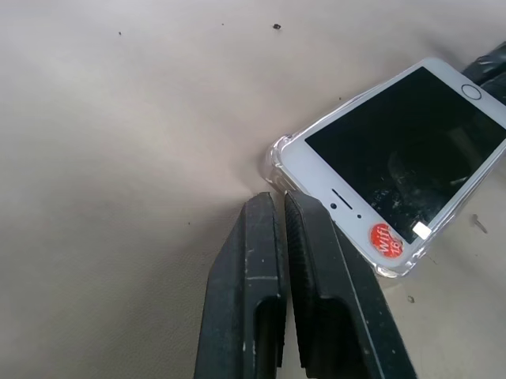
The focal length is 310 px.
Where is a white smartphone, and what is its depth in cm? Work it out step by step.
Pixel: (392, 162)
Opposite edges: (355, 99), (459, 206)
Size in pixels = √((459 − 355)² + (206 − 99)²) = 149 px
Physical size ≈ 5.6 cm
Distance = focal length × physical size ÷ size in pixels = 310 × 5.6 ÷ 149 = 11.7 cm
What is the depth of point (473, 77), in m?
0.16
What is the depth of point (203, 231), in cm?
9.8
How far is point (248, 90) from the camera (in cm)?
13.0
